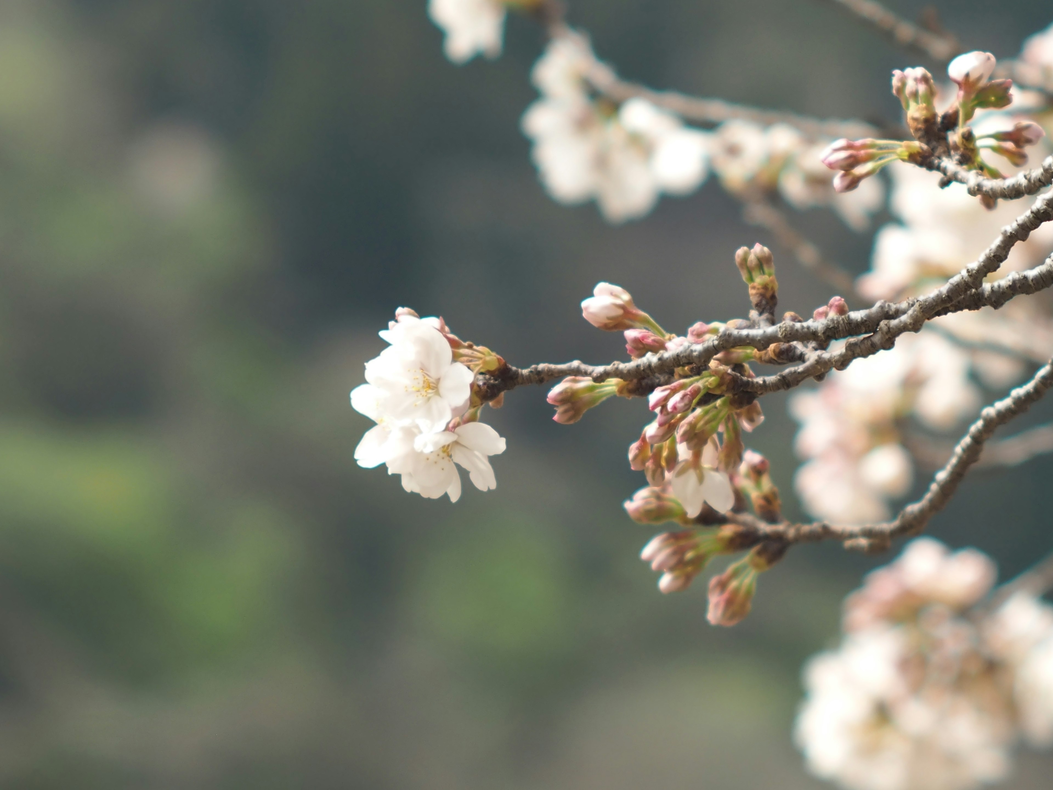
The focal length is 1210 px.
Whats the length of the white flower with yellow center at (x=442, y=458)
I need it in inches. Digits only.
1.2

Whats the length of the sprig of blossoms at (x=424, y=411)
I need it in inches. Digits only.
2.0

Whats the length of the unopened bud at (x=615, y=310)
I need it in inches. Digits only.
0.9

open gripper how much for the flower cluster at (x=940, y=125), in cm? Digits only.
5.6

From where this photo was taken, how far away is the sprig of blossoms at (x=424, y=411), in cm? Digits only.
32.0

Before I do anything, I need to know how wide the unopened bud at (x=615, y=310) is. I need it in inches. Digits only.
0.5

